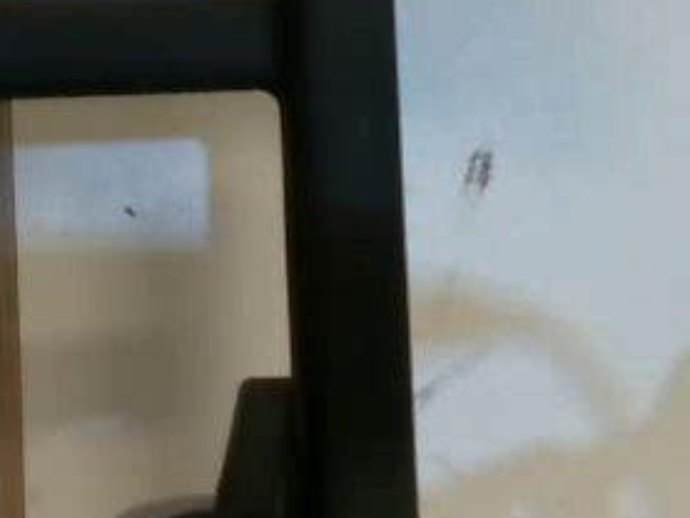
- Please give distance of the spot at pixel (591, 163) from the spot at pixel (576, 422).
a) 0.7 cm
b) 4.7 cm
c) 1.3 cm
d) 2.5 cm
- b
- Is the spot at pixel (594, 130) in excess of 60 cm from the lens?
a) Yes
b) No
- b
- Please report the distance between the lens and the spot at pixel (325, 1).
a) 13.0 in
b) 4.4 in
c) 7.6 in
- c
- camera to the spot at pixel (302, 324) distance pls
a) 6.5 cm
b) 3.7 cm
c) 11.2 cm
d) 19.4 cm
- d
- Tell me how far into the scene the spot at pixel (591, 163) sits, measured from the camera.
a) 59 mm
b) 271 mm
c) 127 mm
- b
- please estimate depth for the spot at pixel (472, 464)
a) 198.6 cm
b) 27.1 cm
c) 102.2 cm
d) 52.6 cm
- b
